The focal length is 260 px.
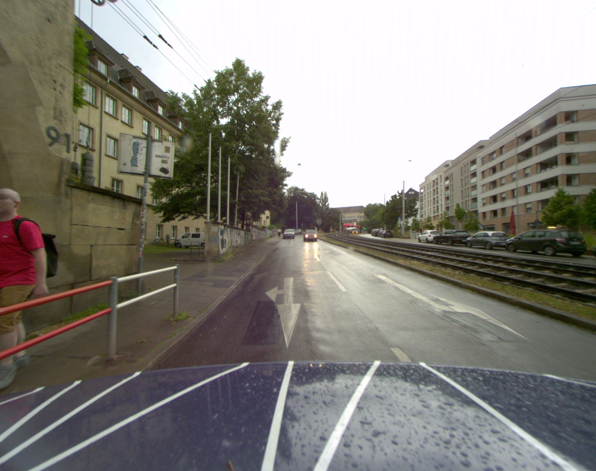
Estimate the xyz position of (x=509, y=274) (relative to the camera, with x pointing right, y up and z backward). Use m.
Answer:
(7.33, -1.35, -9.08)

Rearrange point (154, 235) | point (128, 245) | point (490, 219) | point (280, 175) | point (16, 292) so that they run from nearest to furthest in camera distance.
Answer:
point (16, 292)
point (128, 245)
point (280, 175)
point (154, 235)
point (490, 219)

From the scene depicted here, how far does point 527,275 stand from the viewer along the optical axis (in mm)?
8364

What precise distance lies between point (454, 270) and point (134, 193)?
93.7 ft

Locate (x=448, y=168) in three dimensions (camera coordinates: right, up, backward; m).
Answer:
(43.63, 19.33, -74.98)

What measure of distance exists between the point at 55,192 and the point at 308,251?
50.8 feet

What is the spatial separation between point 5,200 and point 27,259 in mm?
1409

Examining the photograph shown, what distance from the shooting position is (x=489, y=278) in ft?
26.4

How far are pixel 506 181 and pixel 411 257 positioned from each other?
4685 centimetres

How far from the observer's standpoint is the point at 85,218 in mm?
4219

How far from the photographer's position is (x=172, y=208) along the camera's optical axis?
19.2 m

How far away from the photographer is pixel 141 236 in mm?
5384

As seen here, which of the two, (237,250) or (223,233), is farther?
(237,250)

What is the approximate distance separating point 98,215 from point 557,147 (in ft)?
171

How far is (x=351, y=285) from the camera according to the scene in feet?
24.6

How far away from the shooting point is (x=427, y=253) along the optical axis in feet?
57.8

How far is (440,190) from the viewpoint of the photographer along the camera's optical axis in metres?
78.9

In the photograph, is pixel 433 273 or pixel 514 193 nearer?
pixel 433 273

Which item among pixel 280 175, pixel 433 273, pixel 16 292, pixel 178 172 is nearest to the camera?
pixel 16 292

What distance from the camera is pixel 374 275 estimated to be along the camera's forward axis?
894 cm

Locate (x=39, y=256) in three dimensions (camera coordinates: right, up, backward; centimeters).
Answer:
(-260, -21, -250)

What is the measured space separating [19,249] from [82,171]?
3.37 m

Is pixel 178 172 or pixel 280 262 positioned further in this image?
pixel 178 172
